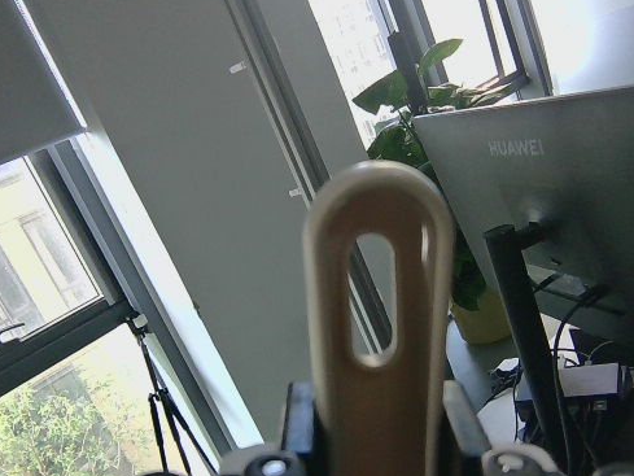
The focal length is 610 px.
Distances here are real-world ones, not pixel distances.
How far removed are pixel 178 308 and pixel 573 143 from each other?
4.922 ft

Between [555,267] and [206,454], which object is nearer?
[555,267]

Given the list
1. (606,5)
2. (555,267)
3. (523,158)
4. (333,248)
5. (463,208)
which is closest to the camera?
(333,248)

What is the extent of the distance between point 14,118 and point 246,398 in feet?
3.408

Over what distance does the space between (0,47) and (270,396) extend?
125.1 centimetres

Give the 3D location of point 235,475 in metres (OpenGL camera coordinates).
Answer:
(-0.015, -0.044, -0.112)

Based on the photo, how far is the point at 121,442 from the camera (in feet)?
6.618

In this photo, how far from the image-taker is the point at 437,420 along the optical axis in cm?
13.5

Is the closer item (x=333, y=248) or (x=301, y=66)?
(x=333, y=248)

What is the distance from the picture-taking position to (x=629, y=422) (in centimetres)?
79.2

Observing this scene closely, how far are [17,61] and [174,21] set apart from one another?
0.439 metres

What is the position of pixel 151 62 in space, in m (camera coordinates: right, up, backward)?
(-0.467, 0.493, -1.744)

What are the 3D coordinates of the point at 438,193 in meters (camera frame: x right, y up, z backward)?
(0.024, 0.009, -0.121)

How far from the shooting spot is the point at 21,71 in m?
1.607

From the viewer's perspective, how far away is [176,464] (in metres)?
2.051

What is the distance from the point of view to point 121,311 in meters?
1.966

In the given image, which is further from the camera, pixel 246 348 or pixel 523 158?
pixel 246 348

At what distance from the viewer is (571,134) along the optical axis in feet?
1.998

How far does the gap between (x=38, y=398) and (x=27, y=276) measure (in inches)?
14.94

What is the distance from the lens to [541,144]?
65.9 cm

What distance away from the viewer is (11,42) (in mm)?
1593

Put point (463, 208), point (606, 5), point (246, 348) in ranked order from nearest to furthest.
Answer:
1. point (463, 208)
2. point (246, 348)
3. point (606, 5)

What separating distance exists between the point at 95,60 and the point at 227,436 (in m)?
1.283
